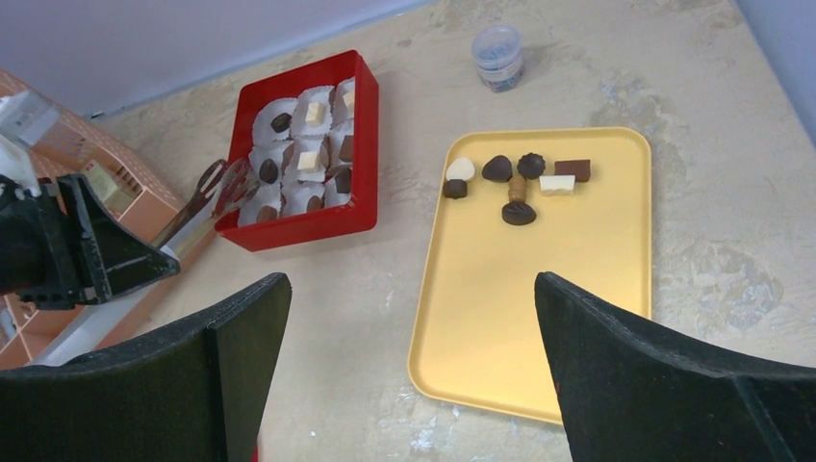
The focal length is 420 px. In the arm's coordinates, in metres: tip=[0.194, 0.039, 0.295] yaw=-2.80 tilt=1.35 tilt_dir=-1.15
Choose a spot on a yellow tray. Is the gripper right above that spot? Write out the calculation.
Yellow tray: at (477, 358)
Going straight down, the gripper lands at: (516, 377)
Error right in the picture ~ -0.037 m
Error up in the picture ~ 0.019 m
Picture right, in the arm's axes = (cos(yaw), sin(yaw)) = (cos(-2.80), sin(-2.80)) = (-0.942, -0.335)
Picture up, in the arm's axes = (-sin(yaw), cos(yaw)) = (0.335, -0.942)
Move = error right * picture right + error up * picture up = -0.037 * (-0.942, -0.335) + 0.019 * (0.335, -0.942) = (0.041, -0.006) m
Target = tip + move = (0.194, 0.039) + (0.041, -0.006) = (0.235, 0.033) m
Length of the move = sqrt(0.041**2 + (-0.006)**2) = 0.041 m
Lined up (within 0.02 m)? 0.041 >= 0.02, so no
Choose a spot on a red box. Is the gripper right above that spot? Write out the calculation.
Red box: at (349, 218)
Going straight down, the gripper lands at: (516, 377)
Error right in the picture ~ -0.171 m
Error up in the picture ~ 0.181 m
Picture right, in the arm's axes = (cos(yaw), sin(yaw)) = (cos(-2.80), sin(-2.80)) = (-0.942, -0.335)
Picture up, in the arm's axes = (-sin(yaw), cos(yaw)) = (0.335, -0.942)
Move = error right * picture right + error up * picture up = -0.171 * (-0.942, -0.335) + 0.181 * (0.335, -0.942) = (0.222, -0.113) m
Target = tip + move = (0.194, 0.039) + (0.222, -0.113) = (0.416, -0.074) m
Length of the move = sqrt(0.222**2 + (-0.113)**2) = 0.249 m
Lined up (within 0.02 m)? 0.249 >= 0.02, so no
